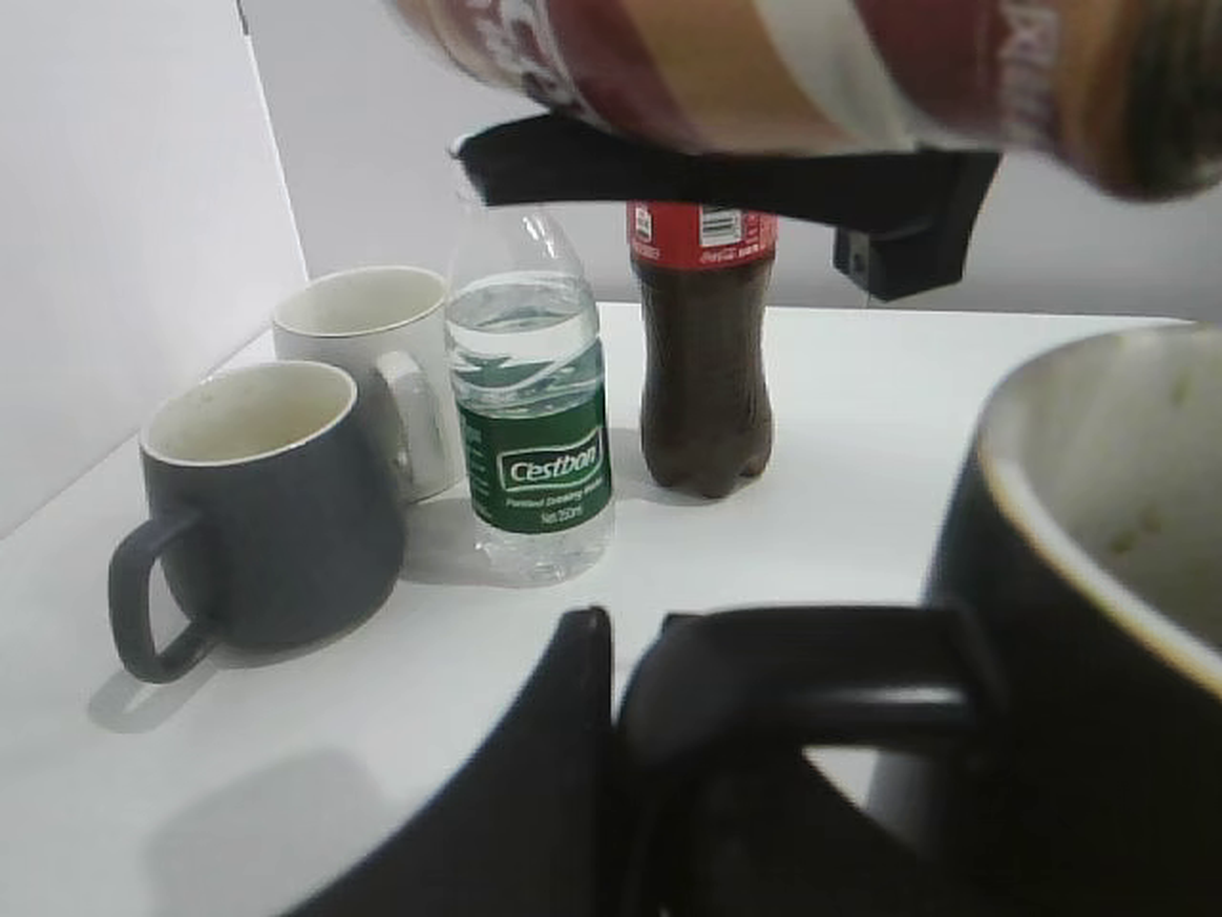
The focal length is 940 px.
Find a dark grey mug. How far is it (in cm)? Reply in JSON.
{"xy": [270, 509], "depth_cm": 32.9}
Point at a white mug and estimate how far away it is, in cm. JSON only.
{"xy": [371, 354], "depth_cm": 40.7}
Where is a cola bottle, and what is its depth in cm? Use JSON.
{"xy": [703, 342], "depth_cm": 39.7}
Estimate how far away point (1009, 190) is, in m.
0.572
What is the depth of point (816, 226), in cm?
61.1
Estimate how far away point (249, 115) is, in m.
0.625
